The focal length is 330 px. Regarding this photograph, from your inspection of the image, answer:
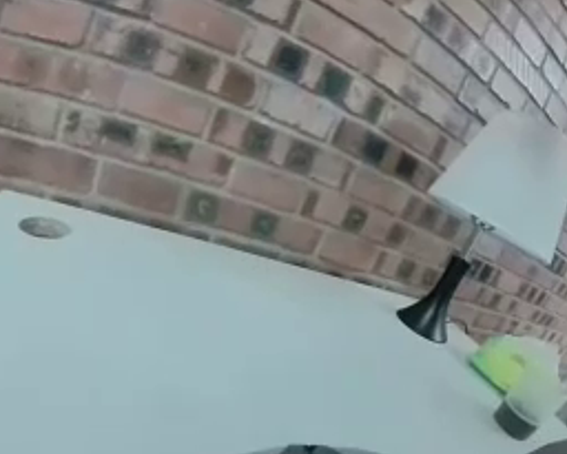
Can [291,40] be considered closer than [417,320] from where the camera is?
Yes

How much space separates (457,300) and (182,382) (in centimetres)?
71.6

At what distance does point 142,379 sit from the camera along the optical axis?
202 millimetres

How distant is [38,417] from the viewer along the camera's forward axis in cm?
14.2

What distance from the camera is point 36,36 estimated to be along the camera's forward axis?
1.136 feet

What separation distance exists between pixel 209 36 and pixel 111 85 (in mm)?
137

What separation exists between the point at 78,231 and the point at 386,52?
0.49m

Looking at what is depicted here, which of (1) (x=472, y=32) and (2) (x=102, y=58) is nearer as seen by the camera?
(2) (x=102, y=58)

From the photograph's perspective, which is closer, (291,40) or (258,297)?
(258,297)

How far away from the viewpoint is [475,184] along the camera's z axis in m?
0.40

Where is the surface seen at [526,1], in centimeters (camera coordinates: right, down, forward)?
(45.7, -46.3, 51.2)

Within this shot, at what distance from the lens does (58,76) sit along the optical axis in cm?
37.2

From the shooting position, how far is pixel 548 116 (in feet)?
2.04

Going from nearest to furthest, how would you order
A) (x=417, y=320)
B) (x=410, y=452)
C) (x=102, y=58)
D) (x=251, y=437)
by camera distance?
(x=251, y=437) → (x=410, y=452) → (x=102, y=58) → (x=417, y=320)

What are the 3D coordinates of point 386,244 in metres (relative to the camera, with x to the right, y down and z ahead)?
(0.192, 0.031, 0.606)

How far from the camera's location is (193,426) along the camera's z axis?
0.596 ft

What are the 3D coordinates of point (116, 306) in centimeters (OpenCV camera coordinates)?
(-14.4, 6.5, 26.5)

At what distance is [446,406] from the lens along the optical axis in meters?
0.30

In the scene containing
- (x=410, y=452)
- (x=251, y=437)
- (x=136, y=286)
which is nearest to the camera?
(x=251, y=437)

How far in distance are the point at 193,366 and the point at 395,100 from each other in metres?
0.48

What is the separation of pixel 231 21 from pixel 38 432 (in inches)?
18.49

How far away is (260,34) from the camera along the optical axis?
42.8 centimetres

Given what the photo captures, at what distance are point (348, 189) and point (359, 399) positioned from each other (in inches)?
13.94
